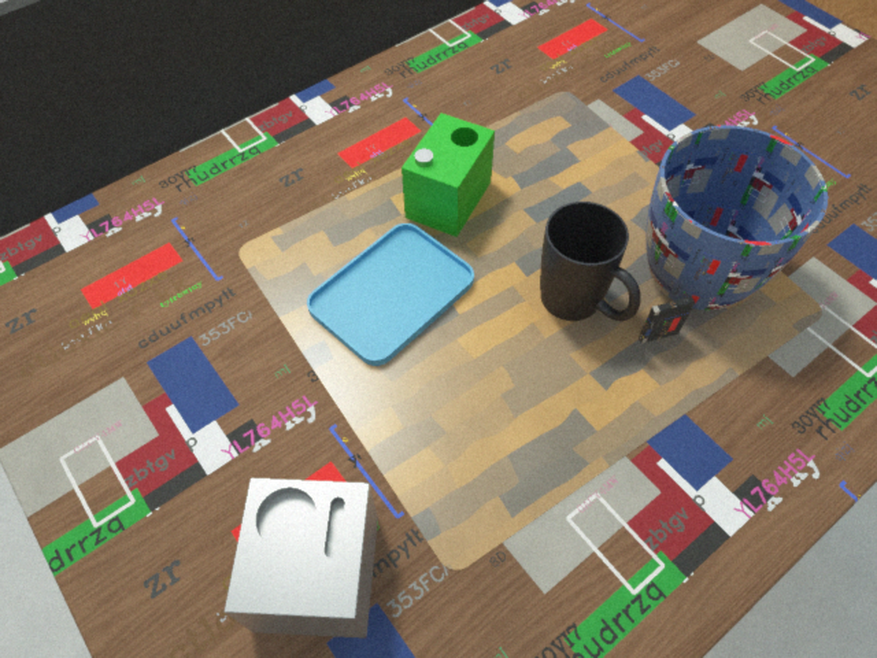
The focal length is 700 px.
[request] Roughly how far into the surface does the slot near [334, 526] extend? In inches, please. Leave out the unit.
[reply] 0.4
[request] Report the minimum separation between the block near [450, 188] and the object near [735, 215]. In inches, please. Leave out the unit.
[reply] 6.6
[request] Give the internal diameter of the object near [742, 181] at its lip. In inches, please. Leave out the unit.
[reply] 5.2
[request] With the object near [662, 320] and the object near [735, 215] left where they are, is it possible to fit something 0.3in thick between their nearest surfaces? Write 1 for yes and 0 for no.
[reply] 1
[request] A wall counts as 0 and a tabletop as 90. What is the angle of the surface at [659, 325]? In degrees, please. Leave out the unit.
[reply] 0
